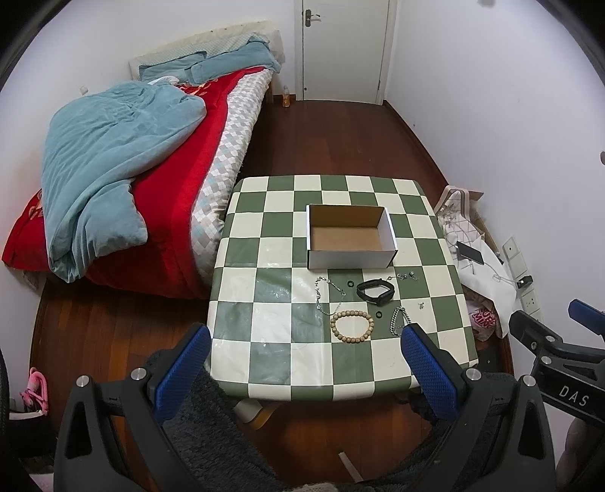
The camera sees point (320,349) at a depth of 40.4 cm.
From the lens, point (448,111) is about 105.1 cm away.
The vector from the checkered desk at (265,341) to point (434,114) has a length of 172.4 cm.
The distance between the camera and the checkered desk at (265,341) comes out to 41.1 cm.
